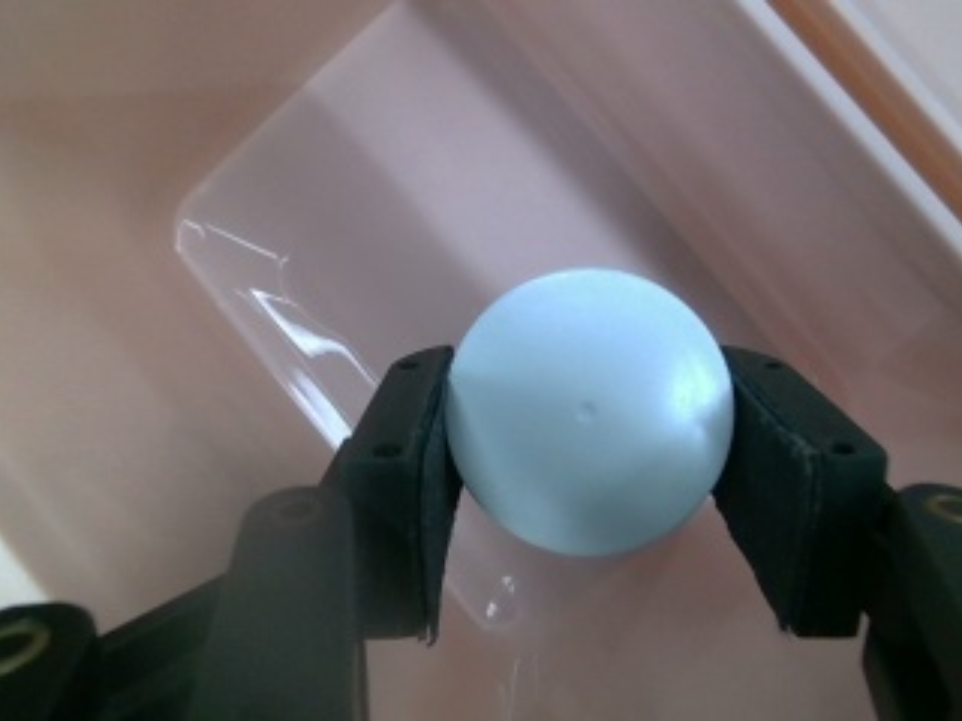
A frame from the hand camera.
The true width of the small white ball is 4.0 centimeters.
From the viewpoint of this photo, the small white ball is 8.8 centimeters away.
